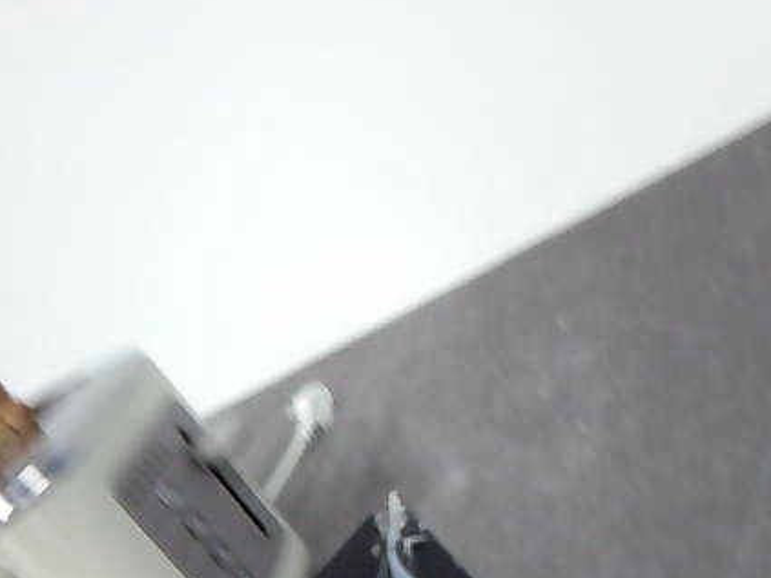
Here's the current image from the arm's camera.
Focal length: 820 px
Input: Someone who gets it right says the toaster is on which side of the gripper in the camera view, left or right?
Output: left
Input: Left or right: which direction should I push the toaster to close its gap with the photo's centre line?
Output: right
